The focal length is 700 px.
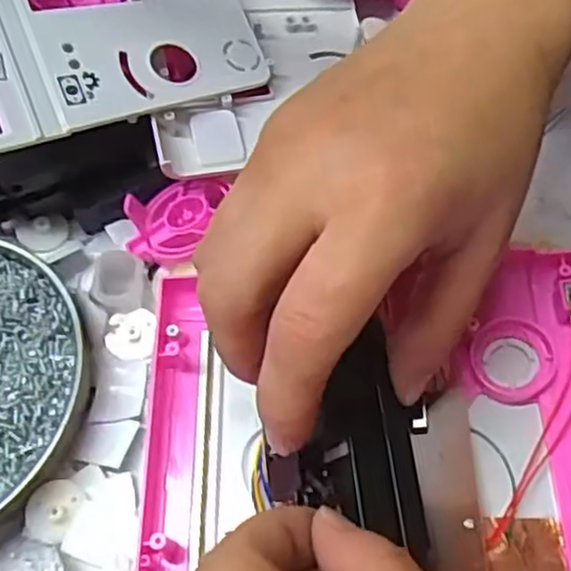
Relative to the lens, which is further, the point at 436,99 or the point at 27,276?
the point at 27,276

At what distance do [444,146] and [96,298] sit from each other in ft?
0.608

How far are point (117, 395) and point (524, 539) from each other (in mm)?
169

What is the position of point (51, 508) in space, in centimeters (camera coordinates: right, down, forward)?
(-9.0, 8.6, 27.8)

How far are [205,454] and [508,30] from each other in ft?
0.577

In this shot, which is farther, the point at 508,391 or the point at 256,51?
the point at 256,51

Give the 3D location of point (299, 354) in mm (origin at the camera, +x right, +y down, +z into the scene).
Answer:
(4, 17, 175)

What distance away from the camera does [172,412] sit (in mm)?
268

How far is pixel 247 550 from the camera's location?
16.9 cm

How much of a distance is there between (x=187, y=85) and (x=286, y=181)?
0.499 ft

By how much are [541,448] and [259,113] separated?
19.9cm

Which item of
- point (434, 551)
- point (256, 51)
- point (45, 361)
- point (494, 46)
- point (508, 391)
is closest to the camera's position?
point (494, 46)

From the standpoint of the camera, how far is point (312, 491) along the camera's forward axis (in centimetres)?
21.4

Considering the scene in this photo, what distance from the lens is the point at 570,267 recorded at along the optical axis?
26.1 centimetres

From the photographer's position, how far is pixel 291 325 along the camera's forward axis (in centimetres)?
17.5

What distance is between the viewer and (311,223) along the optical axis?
0.184 metres

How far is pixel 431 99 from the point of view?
18.9 cm

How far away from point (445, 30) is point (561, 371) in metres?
0.130

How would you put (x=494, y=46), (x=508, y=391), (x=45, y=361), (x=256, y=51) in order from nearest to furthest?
(x=494, y=46)
(x=508, y=391)
(x=45, y=361)
(x=256, y=51)

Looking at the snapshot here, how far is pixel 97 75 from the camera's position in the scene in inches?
12.26

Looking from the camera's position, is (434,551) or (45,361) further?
(45,361)

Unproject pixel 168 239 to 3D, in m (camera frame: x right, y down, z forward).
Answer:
(-0.052, -0.020, 0.320)

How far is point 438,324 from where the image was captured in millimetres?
216
